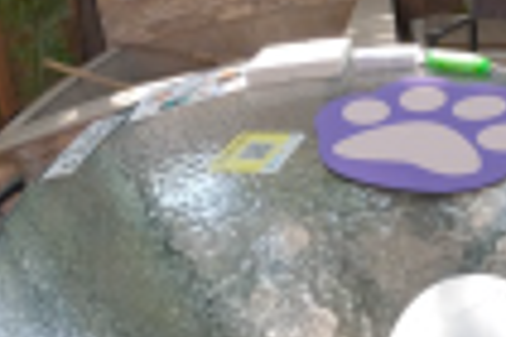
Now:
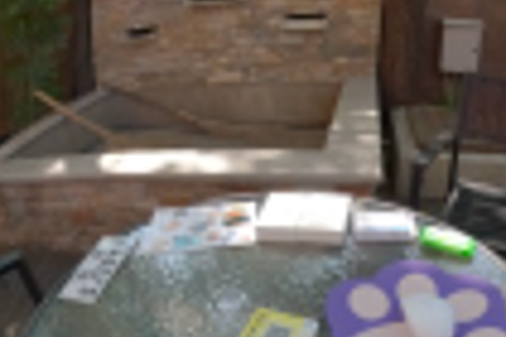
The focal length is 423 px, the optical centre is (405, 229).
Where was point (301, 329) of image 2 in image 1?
[284, 142]
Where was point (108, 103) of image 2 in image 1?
[121, 59]
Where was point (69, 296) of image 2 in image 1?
[51, 175]
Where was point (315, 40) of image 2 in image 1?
out of view
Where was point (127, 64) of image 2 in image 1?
[136, 19]
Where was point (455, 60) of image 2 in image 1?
out of view
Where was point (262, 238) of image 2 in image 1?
[252, 82]
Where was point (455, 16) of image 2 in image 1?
out of view
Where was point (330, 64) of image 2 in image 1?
out of view
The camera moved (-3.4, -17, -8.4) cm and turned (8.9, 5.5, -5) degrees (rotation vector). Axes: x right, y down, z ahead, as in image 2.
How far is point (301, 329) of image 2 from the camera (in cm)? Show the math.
Same point in image 1: (284, 142)
Lens distortion: too large to triangulate
Depth ≈ 52.5 cm
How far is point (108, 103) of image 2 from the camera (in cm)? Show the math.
Same point in image 1: (121, 59)
Lens distortion: too large to triangulate
Depth ≈ 283.3 cm
